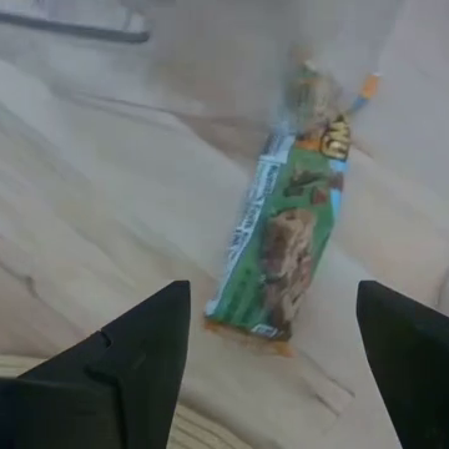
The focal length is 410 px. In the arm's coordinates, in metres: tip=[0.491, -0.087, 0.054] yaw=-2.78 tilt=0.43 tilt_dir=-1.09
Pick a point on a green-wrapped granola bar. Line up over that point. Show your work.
Green-wrapped granola bar: at (287, 237)
Going straight down, the gripper lands at: (272, 284)
Error right in the image ≈ 0.006 m
Error up in the image ≈ 0.018 m
Image right, in the arm's axes = (cos(yaw), sin(yaw)) = (cos(-2.78), sin(-2.78)) = (-0.935, -0.354)
Image up, in the arm's axes = (-sin(yaw), cos(yaw)) = (0.354, -0.935)
Move = error right × image right + error up × image up = 0.006 × (-0.935, -0.354) + 0.018 × (0.354, -0.935) = (0.001, -0.019) m
Target = tip + move = (0.491, -0.087) + (0.001, -0.019) = (0.492, -0.106) m
Length of the move = √(0.001² + (-0.019)²) = 0.019 m
Lined up already (within 0.02 m)? 0.019 < 0.02, so yes
